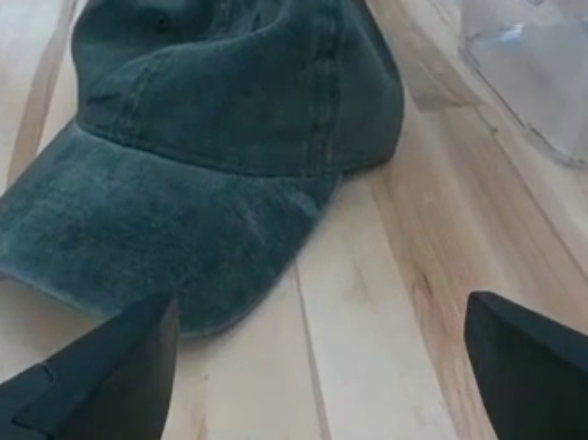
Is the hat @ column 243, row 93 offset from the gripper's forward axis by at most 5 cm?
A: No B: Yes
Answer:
B
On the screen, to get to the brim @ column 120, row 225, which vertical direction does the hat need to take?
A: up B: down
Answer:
B
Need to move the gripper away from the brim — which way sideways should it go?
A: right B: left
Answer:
A
